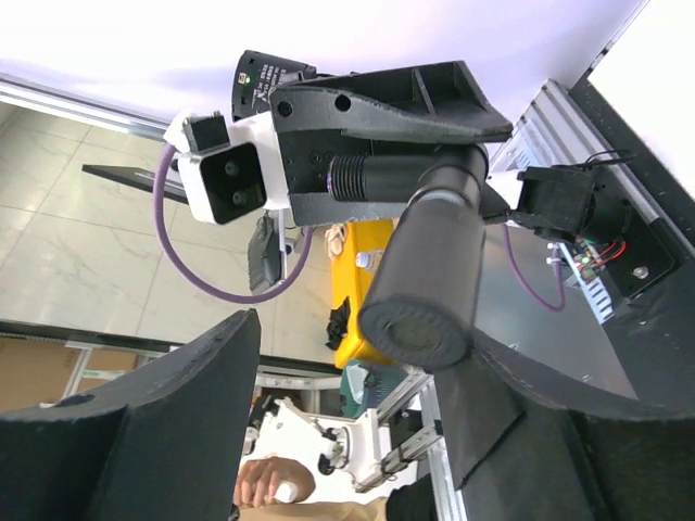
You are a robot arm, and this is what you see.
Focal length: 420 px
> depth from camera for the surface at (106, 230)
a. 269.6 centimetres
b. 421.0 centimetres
a
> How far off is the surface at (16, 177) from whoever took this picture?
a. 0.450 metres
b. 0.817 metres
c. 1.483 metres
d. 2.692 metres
d
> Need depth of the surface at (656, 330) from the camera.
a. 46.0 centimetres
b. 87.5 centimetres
a
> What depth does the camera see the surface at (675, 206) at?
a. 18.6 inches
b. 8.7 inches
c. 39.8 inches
a
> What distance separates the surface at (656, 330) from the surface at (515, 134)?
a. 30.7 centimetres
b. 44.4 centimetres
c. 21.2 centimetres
b
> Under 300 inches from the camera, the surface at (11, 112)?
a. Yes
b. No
a
